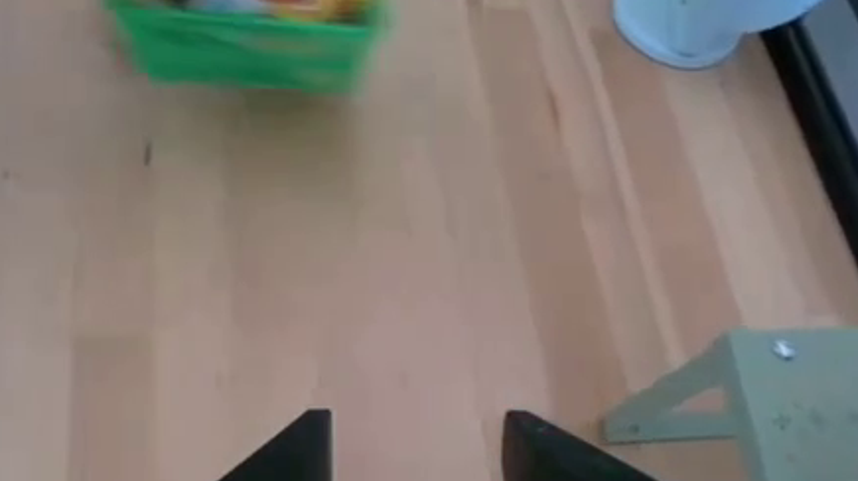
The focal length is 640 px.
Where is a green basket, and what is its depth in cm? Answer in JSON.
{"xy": [243, 50], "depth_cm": 39.4}
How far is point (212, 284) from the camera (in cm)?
39.3
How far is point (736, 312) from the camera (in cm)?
42.2
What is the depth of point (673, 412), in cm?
39.3
